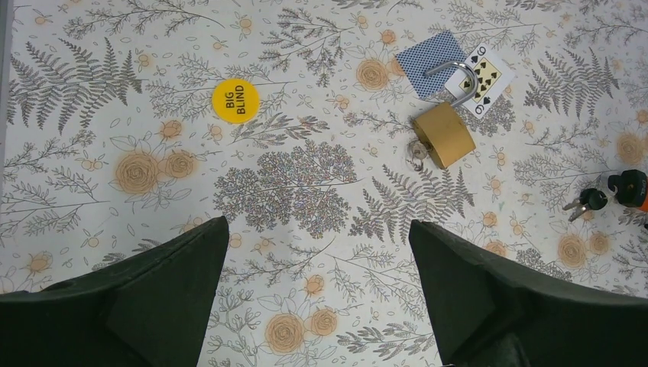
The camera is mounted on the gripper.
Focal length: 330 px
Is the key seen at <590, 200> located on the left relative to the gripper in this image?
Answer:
No.
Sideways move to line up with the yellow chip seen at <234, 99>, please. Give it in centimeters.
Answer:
Left 9.6cm.
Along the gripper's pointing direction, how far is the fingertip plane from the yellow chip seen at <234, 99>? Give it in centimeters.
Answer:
Approx. 21.9cm.
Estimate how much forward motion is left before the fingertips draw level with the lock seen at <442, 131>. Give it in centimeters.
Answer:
Approx. 20.8cm.
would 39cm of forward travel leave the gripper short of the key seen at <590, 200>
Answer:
No.
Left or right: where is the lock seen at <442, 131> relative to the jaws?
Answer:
Right.
